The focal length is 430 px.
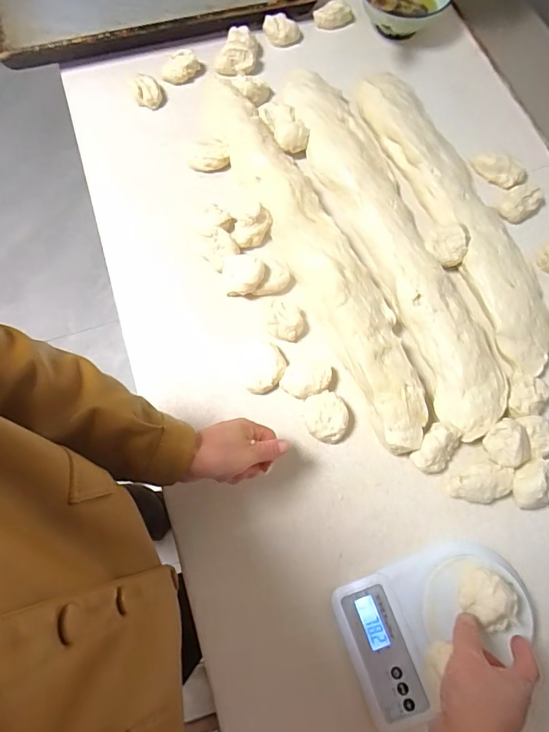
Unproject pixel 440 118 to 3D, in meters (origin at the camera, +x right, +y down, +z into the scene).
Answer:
(0.294, -0.440, 0.759)

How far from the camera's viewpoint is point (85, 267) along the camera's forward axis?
1572mm

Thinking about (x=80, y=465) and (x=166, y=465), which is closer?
(x=80, y=465)

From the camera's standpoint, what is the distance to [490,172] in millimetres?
667

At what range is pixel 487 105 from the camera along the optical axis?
712 mm

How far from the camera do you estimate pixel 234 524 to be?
0.518 meters

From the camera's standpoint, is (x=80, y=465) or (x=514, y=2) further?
(x=514, y=2)

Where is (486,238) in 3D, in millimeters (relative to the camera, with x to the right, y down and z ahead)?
(297, -179, 598)

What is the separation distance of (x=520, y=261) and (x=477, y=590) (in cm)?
42.9

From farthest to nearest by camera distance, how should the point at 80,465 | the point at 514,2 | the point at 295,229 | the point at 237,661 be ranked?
the point at 514,2 → the point at 295,229 → the point at 237,661 → the point at 80,465

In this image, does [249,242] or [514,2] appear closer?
[249,242]

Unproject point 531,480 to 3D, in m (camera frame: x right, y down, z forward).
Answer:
(0.303, 0.134, 0.503)

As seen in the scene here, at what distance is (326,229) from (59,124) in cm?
152.0

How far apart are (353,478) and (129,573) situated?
0.302 meters

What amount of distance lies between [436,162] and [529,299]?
25.0 cm

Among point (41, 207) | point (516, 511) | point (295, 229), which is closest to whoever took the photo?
point (516, 511)

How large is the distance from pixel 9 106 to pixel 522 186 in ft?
6.213

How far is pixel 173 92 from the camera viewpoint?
75.0cm

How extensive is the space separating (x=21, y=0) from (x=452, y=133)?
2.778 ft

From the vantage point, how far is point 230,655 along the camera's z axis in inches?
18.49

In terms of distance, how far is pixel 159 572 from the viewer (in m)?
0.354

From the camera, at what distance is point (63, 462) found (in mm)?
276

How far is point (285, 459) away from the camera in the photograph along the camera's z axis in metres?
0.543
